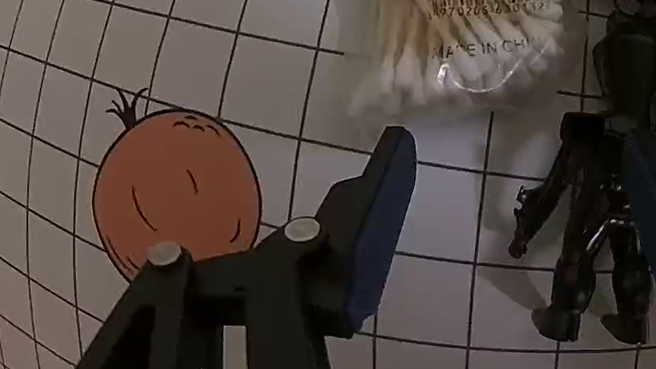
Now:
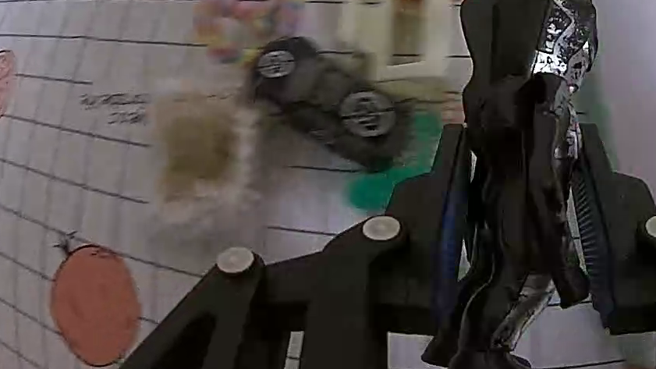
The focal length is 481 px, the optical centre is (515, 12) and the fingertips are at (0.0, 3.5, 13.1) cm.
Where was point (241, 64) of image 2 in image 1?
out of view
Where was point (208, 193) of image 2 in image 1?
[503, 35]
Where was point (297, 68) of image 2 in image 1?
out of view
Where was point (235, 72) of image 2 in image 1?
out of view
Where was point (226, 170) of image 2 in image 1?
out of view
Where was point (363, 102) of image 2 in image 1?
out of view
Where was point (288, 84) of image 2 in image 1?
out of view
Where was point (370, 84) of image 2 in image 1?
out of view
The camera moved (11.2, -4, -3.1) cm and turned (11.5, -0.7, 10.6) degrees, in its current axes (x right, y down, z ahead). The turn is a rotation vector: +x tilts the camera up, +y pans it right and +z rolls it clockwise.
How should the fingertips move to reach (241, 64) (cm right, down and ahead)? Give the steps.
Match in image 1: out of view, so can't triangulate
Depth: about 17.9 cm
Right of the camera: about -11.6 cm
Down from the camera: about 2.2 cm
Offset = (right, down, depth) - fingertips = (-11.6, 2.2, 17.9) - (0.0, 3.5, 13.1) = (-11.6, -1.3, 4.8) cm
If I closed now, would that point be between the fingertips? no
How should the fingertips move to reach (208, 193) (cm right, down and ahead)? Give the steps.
Match in image 1: (503, 35)
Lens distortion: too large to triangulate
Depth: about 15.4 cm
Right of the camera: about -12.3 cm
Down from the camera: about 7.3 cm
Offset = (right, down, depth) - fingertips = (-12.3, 7.3, 15.4) - (0.0, 3.5, 13.1) = (-12.3, 3.8, 2.3) cm
If I closed now, would that point be between the fingertips? no
